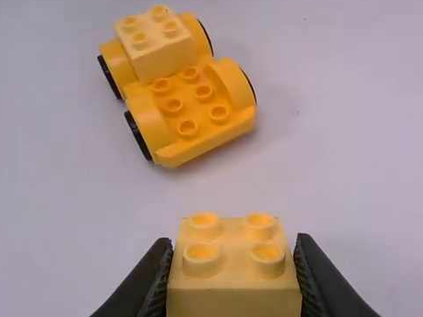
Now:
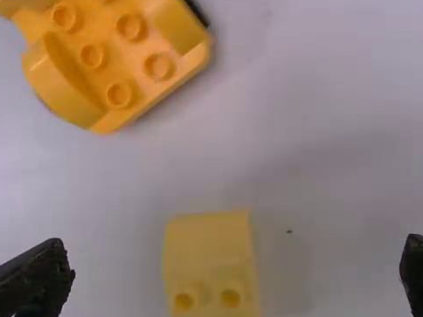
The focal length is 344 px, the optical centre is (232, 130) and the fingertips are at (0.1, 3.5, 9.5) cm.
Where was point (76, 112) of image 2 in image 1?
[156, 135]
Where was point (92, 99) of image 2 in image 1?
[169, 127]
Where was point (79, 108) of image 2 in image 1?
[158, 132]
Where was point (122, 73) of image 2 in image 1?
[192, 117]
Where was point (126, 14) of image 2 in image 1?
[202, 86]
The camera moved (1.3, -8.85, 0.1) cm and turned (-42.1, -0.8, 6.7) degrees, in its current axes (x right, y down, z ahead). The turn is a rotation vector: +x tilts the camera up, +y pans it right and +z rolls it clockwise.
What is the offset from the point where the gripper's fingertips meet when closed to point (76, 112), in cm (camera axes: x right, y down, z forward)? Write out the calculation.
Match in image 1: (156, 135)
Lens distortion: small
With the camera's turn undone = (156, 135) rotated by (42.1, 0.8, -6.7) degrees = (121, -157)
Shift in y = -157 - 112 = -269 px
Pixels from centre = -157 - 130 = -287 px
Depth = (focal length * move down - pixels from centre * move ahead) / shift = (344 * (-8.85) - (-287) * 0.1) / (-269) = (-3044.4 - (-28.7)) / (-269) = -3015.7 / (-269) = 11.2 cm
Right of the camera = (x - centre x) * depth / focal length = (76 - 232) * 11.2 / 344 = -5.1 cm
Down from the camera = (y - centre y) * depth / focal length = (112 - 130) * 11.2 / 344 = -0.6 cm
Offset = (right, down, depth) - fingertips = (-5.1, -0.6, 11.2) - (0.1, 3.5, 9.5) = (-5.2, -4.1, 1.7) cm
Between the fingers? no
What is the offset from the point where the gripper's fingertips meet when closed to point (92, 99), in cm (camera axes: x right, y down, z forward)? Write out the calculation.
Match in image 1: (169, 127)
Lens distortion: small
With the camera's turn undone = (169, 127) rotated by (42.1, 0.8, -6.7) degrees = (135, -173)
Shift in y = -173 - 99 = -272 px
Pixels from centre = -173 - 130 = -303 px
Depth = (focal length * move down - pixels from centre * move ahead) / shift = (344 * (-8.85) - (-303) * 0.1) / (-272) = (-3044.4 - (-30.3)) / (-272) = -3014.1 / (-272) = 11.1 cm
Right of the camera = (x - centre x) * depth / focal length = (92 - 232) * 11.1 / 344 = -4.5 cm
Down from the camera = (y - centre y) * depth / focal length = (99 - 130) * 11.1 / 344 = -1.0 cm
Offset = (right, down, depth) - fingertips = (-4.5, -1.0, 11.1) - (0.1, 3.5, 9.5) = (-4.6, -4.5, 1.6) cm
Between the fingers? no
